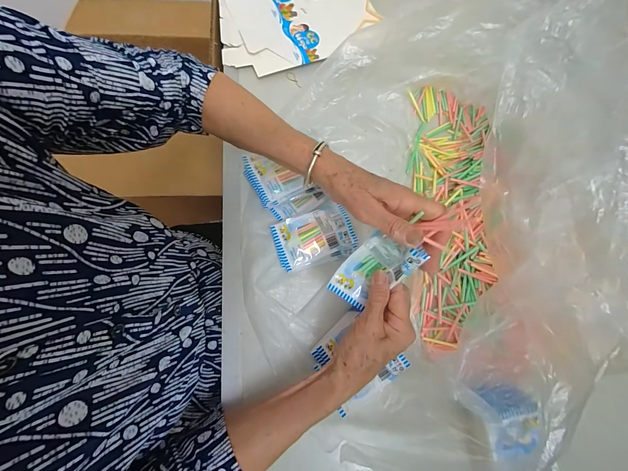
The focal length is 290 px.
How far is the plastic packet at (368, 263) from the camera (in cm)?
30.2
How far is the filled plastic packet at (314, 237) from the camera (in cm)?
39.4
